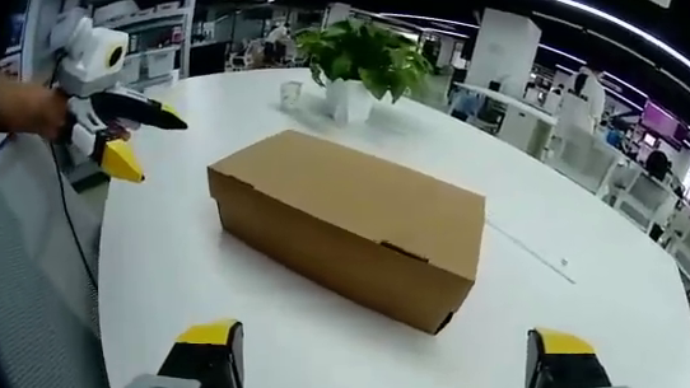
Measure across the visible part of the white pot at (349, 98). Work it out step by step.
Actual size ≈ 12.9 cm
Opposite edges: (327, 101), (372, 101)
Apparent size = 372 − 327 = 45 px
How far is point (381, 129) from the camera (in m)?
0.744
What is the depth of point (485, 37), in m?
4.449
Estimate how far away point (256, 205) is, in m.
0.249
